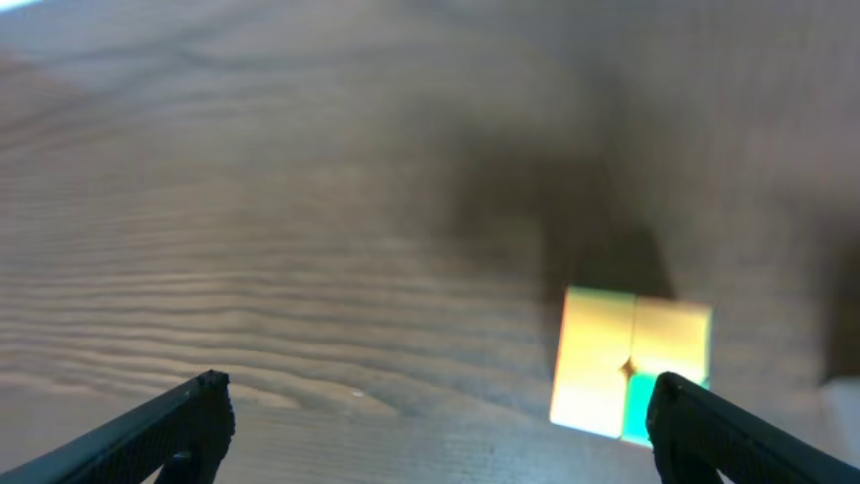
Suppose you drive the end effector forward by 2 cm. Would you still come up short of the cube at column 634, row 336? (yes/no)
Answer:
Yes.
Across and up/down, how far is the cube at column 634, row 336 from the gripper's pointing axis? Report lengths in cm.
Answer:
7 cm right and 3 cm down.
